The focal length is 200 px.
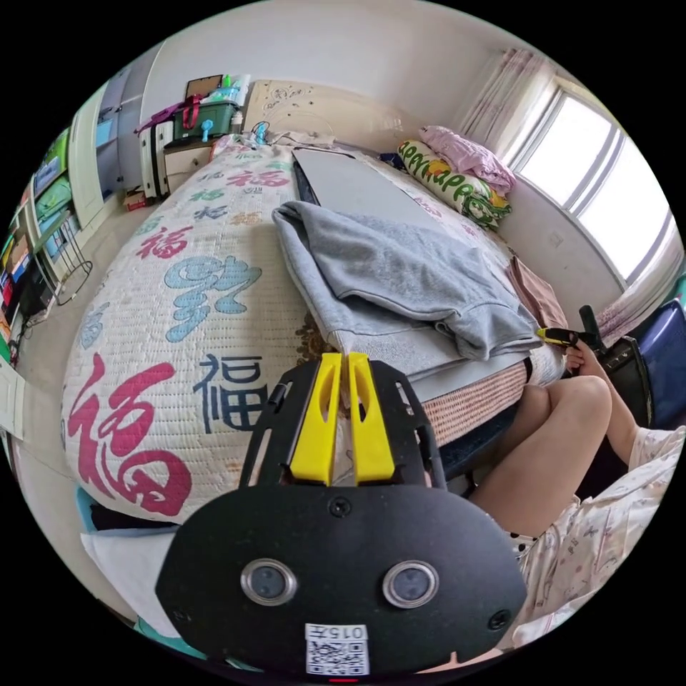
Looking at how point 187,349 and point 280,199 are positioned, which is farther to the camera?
point 280,199

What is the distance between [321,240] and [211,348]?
0.249 metres

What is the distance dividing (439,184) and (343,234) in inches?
58.37

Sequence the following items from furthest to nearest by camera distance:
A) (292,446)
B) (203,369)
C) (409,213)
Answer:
1. (409,213)
2. (203,369)
3. (292,446)

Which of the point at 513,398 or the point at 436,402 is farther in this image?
the point at 513,398

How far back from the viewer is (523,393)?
409 mm

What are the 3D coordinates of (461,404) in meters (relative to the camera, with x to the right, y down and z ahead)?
(0.193, 0.091, 0.293)

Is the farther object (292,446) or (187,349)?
(187,349)

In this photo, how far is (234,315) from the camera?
25.9 centimetres

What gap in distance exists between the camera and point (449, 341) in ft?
1.018

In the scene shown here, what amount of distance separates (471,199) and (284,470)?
5.753ft

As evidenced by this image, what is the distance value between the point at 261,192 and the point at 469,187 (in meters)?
1.378

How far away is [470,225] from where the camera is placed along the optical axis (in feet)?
3.373

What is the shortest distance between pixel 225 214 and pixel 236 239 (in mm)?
131

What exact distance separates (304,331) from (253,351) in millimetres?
76

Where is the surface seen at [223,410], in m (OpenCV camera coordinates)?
(-0.136, 0.068, 0.194)

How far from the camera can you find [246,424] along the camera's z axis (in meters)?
0.197

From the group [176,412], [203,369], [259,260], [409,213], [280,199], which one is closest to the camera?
[176,412]

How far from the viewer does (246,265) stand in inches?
12.34

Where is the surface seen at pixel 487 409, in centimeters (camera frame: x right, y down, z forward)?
(27.0, 11.5, 31.5)

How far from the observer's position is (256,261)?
1.059 feet

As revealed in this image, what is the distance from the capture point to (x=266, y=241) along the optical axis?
13.86 inches

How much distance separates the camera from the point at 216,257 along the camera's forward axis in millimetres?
307
